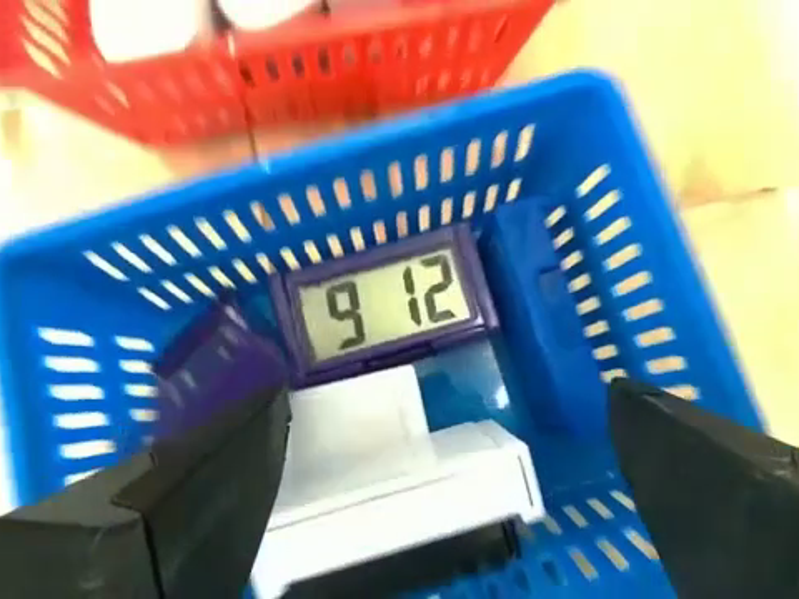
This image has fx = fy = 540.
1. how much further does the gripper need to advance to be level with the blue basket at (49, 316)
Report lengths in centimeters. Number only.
1.9
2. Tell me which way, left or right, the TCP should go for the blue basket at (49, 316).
left
